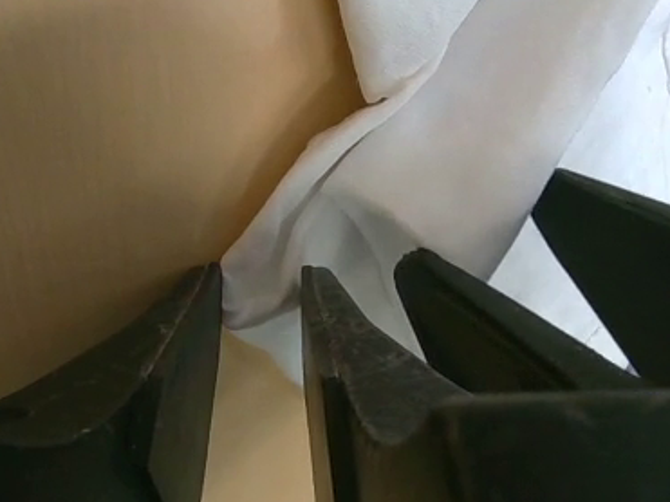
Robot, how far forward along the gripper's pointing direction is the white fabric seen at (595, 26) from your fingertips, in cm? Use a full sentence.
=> In the pointing direction, the distance still to close between the jaws and the white fabric seen at (595, 26) is 3.7 cm.
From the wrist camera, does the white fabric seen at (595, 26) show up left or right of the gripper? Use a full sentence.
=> To grasp the white fabric seen at (595, 26), the jaws have to slide right.
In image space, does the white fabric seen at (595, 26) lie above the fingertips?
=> Yes.
